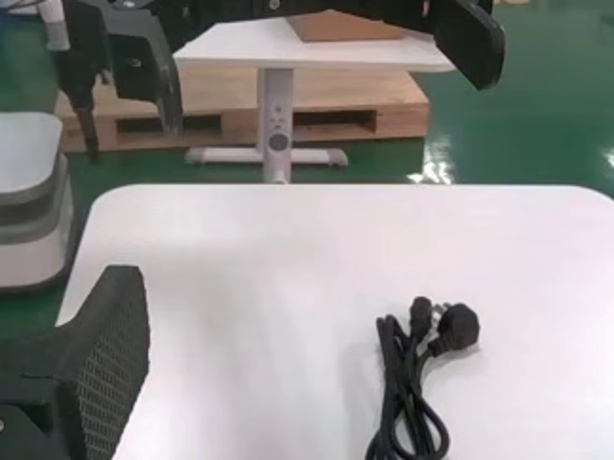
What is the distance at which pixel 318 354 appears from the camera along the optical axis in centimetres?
68.8

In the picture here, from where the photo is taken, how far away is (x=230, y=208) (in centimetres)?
89.5

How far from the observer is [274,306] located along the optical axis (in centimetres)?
74.5

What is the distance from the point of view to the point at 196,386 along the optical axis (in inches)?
26.15

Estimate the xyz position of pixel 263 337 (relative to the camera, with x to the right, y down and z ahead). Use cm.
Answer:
(-3.6, 9.2, 71.1)

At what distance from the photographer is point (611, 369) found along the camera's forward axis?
0.651 metres

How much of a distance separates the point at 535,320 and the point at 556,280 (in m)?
0.063

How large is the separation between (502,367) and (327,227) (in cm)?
26.4

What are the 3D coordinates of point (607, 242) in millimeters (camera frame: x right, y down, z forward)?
(297, 12, 799)

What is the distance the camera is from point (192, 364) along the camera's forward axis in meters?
0.688

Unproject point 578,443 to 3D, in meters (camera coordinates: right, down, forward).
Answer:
(0.197, 0.155, 0.586)

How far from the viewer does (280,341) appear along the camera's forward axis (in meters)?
0.707

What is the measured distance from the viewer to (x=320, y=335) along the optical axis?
0.710 metres

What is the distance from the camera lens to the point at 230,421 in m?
0.629
